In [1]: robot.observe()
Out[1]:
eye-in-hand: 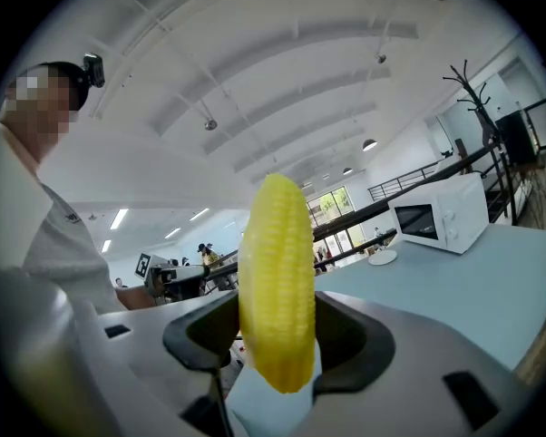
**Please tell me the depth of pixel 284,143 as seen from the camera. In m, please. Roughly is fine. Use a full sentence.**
The depth of pixel 284,143 is 4.2 metres.

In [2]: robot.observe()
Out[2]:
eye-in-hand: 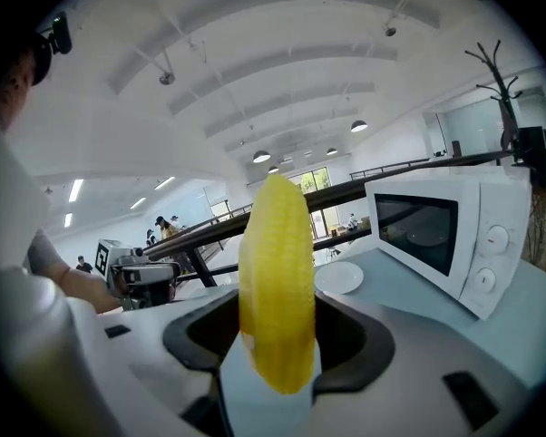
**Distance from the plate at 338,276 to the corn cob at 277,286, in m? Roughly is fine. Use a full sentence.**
Measured point to point, the corn cob at 277,286 and the plate at 338,276 are 0.4 metres apart.

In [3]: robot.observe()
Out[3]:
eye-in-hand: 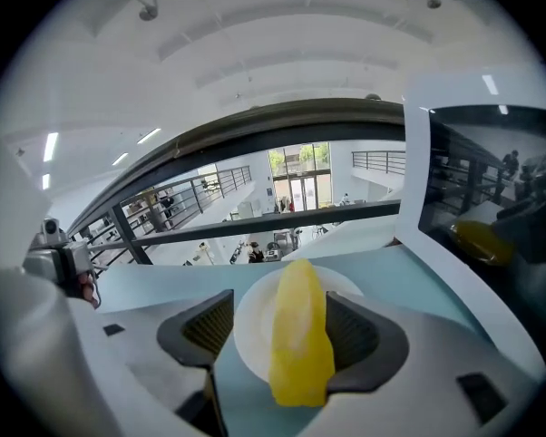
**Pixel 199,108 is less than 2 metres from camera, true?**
No.

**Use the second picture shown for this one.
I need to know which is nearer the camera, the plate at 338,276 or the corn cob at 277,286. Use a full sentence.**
Looking at the plate at 338,276 and the corn cob at 277,286, what sits nearer the lens is the corn cob.

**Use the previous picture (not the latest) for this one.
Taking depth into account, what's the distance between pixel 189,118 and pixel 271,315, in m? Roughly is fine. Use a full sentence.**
Pixel 271,315 lies at a distance from pixel 189,118 of about 4.2 metres.

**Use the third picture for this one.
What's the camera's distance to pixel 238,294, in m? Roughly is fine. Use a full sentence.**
Pixel 238,294 has a depth from the camera of 0.2 metres.

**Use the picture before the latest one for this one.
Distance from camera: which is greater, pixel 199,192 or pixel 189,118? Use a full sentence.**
Between pixel 199,192 and pixel 189,118, the greater distance from the camera belongs to pixel 199,192.

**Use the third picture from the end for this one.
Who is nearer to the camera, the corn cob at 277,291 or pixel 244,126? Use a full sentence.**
Of the corn cob at 277,291 and pixel 244,126, nearest the camera position is the corn cob at 277,291.

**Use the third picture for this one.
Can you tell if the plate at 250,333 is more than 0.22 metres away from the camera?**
No.

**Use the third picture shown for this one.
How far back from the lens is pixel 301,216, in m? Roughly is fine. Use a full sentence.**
Measured from the camera, pixel 301,216 is 0.3 metres away.

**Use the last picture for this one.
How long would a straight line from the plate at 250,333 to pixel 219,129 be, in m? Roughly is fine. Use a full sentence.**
The distance separating the plate at 250,333 and pixel 219,129 is roughly 0.3 metres.

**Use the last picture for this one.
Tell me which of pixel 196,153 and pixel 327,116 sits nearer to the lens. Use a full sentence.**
Between pixel 196,153 and pixel 327,116, the lens is nearest to pixel 327,116.

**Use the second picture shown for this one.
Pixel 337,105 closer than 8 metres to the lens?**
Yes.

